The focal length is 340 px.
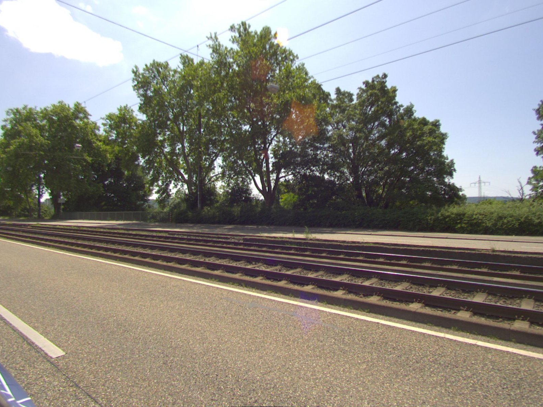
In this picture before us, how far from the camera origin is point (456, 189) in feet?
85.4

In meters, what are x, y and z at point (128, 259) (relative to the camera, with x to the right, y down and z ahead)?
(-4.88, 1.86, 11.44)

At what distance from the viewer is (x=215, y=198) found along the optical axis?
123 ft

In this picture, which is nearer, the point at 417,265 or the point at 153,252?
the point at 417,265

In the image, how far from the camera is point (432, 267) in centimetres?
962

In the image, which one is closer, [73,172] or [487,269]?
[487,269]

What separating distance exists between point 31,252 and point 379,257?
13354 millimetres

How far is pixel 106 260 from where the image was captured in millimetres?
10071

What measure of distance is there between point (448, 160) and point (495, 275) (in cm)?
2061

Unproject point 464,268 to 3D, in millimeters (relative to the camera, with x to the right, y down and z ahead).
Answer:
(5148, 1699, 9168)

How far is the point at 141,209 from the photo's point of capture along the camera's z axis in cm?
7051

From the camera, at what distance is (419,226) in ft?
67.8

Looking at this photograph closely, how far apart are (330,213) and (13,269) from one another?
2048 cm

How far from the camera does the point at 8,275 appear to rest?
8438 mm

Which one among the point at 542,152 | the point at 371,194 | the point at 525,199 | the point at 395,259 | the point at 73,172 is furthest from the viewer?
the point at 73,172

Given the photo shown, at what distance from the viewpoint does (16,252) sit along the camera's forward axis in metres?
13.5

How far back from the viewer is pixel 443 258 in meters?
10.1

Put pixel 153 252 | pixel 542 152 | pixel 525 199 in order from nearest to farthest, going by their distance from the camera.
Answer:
pixel 153 252
pixel 525 199
pixel 542 152

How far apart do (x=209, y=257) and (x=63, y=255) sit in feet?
18.5

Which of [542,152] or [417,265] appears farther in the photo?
[542,152]

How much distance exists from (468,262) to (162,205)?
39.4m

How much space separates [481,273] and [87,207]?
6663cm

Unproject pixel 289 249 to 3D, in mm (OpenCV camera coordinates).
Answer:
(717, 1788, 13472)
